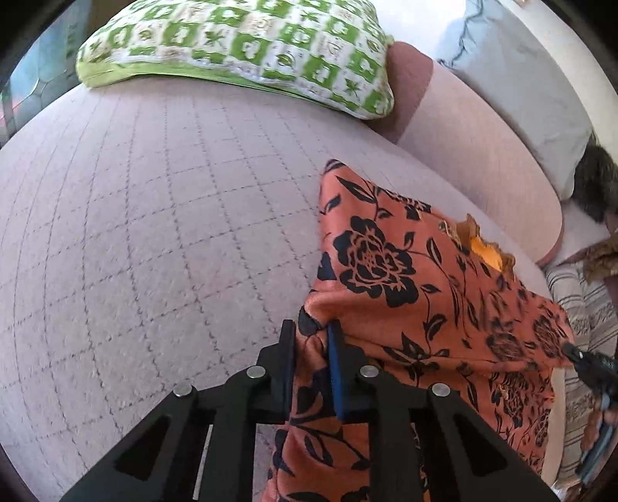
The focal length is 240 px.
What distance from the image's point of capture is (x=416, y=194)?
0.901ft

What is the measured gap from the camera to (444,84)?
1.106ft

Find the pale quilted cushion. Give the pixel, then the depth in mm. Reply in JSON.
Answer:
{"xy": [155, 232], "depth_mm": 122}

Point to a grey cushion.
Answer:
(522,89)

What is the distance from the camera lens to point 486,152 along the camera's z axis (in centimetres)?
38.7

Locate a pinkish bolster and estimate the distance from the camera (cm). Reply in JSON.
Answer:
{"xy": [475, 155], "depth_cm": 39.6}

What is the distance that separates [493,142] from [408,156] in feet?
0.912

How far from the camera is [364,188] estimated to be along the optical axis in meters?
0.195

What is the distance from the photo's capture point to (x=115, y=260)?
4.05 inches

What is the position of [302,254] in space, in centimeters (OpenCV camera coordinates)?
(-0.4, -0.7, 15.8)

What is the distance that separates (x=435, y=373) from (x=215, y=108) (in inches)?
12.48

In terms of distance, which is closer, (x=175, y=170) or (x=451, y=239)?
(x=175, y=170)

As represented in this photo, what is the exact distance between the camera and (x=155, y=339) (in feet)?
0.313

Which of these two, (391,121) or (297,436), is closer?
(297,436)

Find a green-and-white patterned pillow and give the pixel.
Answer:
(240, 50)

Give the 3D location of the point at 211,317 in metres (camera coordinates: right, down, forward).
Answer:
(-0.050, 0.028, 0.114)

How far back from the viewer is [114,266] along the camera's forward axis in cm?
10.1

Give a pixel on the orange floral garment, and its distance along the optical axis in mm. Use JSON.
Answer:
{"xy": [406, 278], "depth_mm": 143}

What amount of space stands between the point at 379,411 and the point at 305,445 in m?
0.054

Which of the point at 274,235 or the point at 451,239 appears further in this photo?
the point at 451,239

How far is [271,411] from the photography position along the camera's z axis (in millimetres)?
66

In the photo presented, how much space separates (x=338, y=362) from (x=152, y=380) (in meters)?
0.087
